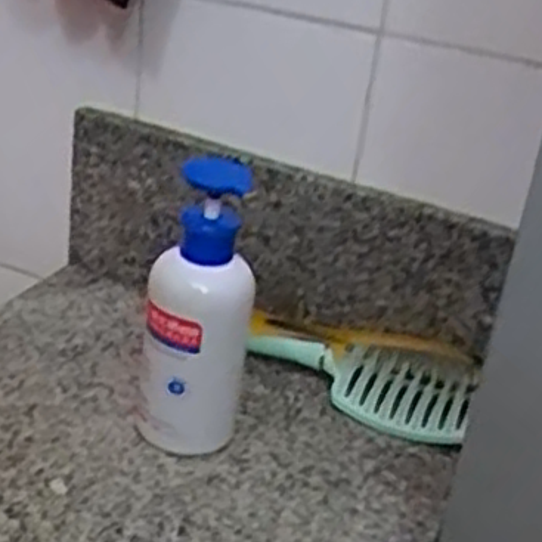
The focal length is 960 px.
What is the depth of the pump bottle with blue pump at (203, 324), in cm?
64.8
